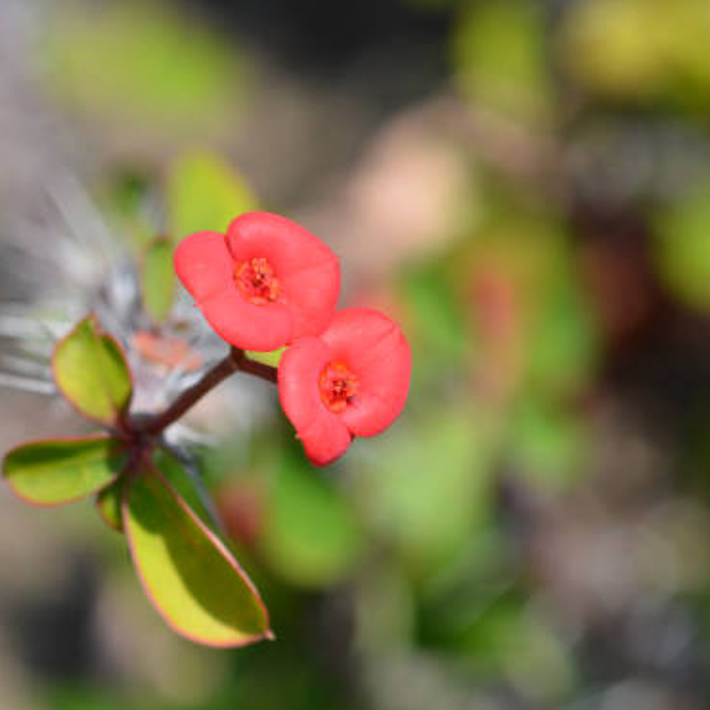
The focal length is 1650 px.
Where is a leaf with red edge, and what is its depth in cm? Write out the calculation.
Location: (188, 569)
Edges: (131, 483), (244, 643)
Size in the image = √((244 - 131)² + (643 - 483)²) = 196 px
Real size ≈ 1.7 cm
Distance from the camera = focal length · real size / size in the image = 1650 · 1.7 / 196 = 14.3 cm
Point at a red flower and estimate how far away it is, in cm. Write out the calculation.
Location: (261, 280)
Edges: (175, 259), (335, 299)
Size in the image = √((335 - 175)² + (299 - 259)²) = 165 px
Real size ≈ 1.4 cm
Distance from the camera = focal length · real size / size in the image = 1650 · 1.4 / 165 = 14.0 cm
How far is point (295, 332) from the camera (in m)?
0.137
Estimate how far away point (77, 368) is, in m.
0.150
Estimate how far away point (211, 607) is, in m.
0.145
